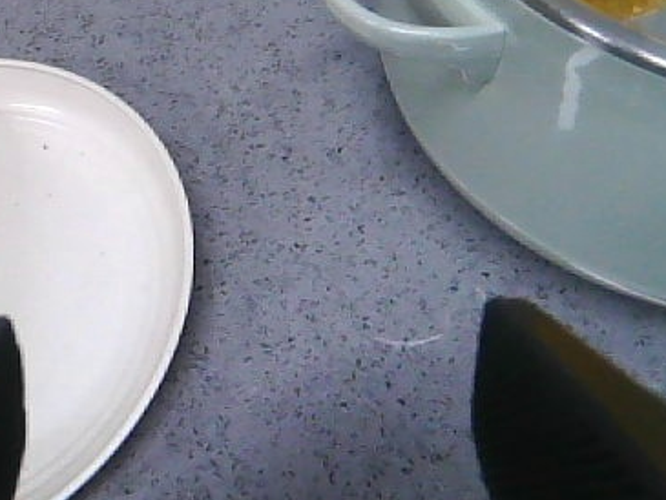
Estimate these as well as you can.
range to the point at (31, 373): 30.6cm.
range to the point at (623, 62): 22.5cm.
range to the point at (11, 20): 38.6cm.
range to the point at (269, 389): 30.9cm.
range to the point at (108, 230): 32.8cm.
range to the point at (327, 371): 31.2cm.
